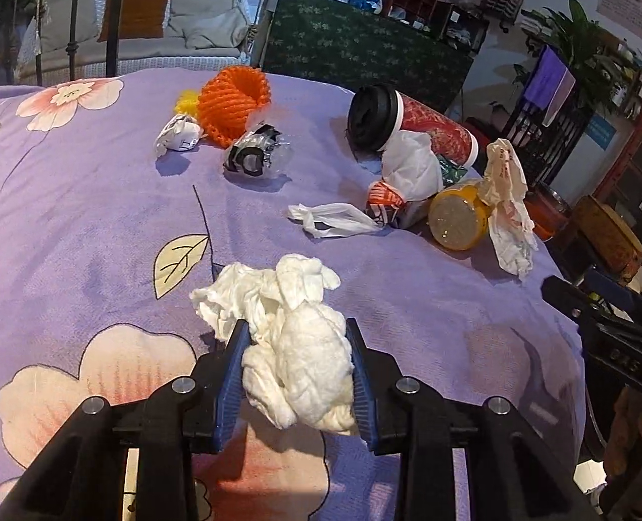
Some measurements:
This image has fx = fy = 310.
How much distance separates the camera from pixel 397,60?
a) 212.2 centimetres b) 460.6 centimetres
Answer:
a)
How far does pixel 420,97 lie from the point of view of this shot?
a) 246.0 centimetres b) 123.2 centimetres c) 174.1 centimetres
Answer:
a)
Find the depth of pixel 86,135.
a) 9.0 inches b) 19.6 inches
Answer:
a)
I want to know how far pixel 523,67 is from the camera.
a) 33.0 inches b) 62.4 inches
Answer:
b)
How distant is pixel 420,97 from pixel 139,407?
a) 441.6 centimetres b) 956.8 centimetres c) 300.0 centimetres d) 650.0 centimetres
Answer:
c)
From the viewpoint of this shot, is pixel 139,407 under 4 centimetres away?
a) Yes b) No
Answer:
b)
